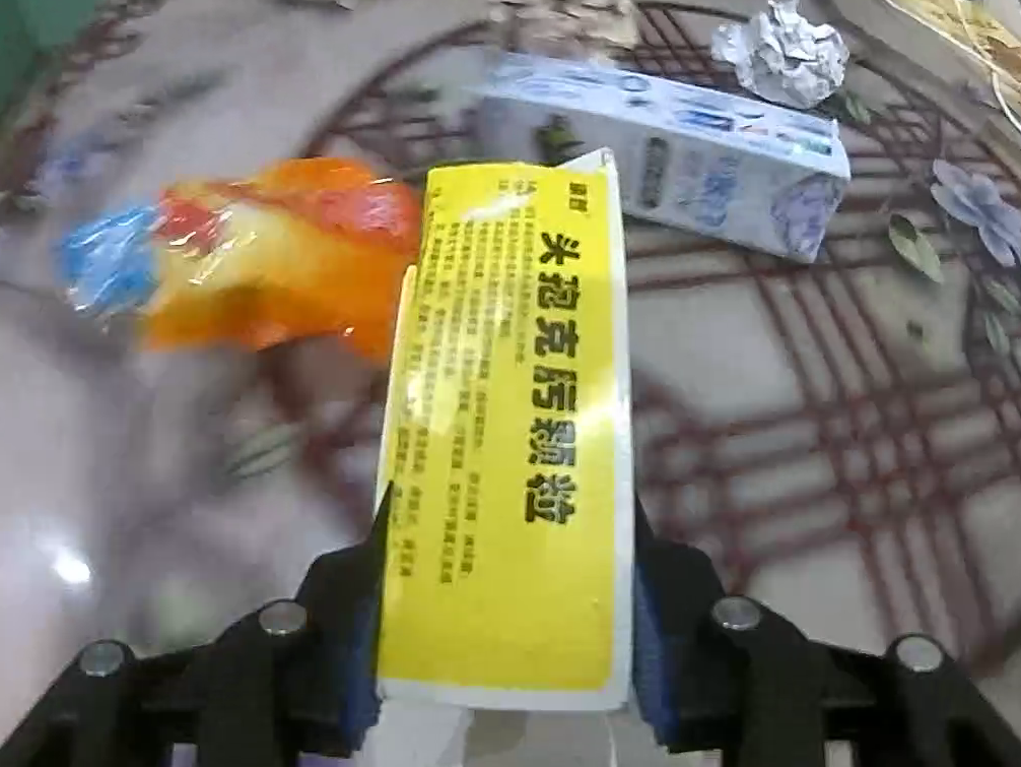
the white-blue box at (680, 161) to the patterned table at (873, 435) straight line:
13 centimeters
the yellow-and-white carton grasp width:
4 centimeters
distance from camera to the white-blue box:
23 centimeters
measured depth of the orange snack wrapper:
18 centimeters
